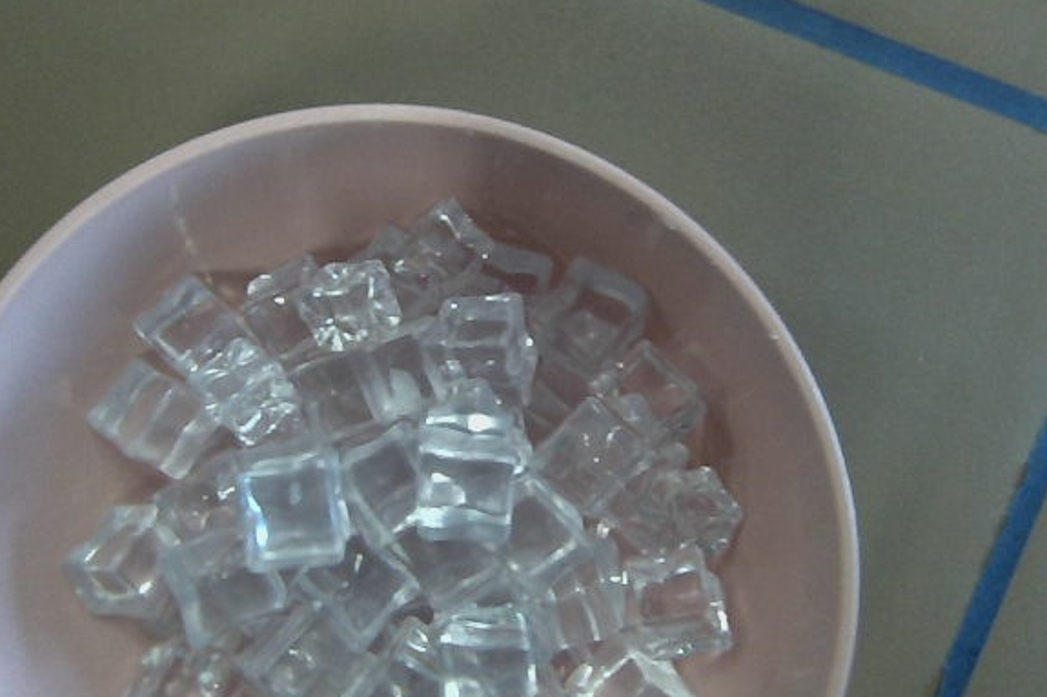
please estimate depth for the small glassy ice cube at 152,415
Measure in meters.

It's roughly 0.223 meters from the lens.

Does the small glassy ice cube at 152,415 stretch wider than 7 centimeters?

Nope.

